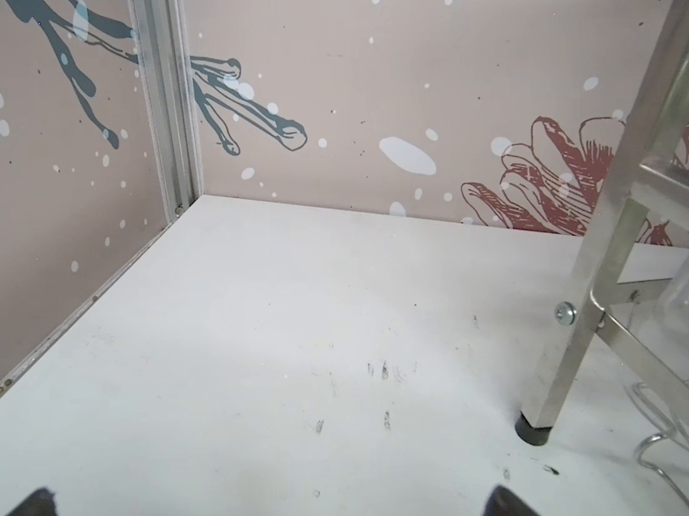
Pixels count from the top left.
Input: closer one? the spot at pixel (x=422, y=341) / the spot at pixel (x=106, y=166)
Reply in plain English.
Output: The spot at pixel (x=422, y=341) is nearer.
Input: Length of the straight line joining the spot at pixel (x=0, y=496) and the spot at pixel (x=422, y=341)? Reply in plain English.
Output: I get 10.6 in.
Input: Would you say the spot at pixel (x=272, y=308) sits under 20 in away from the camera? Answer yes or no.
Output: Yes.
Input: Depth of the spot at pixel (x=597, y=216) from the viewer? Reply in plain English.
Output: Around 7.9 in.
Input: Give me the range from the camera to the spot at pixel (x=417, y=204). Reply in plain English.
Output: Depth: 19.9 in.
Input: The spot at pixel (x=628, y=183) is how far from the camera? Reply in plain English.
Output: Estimated at 7.3 in.
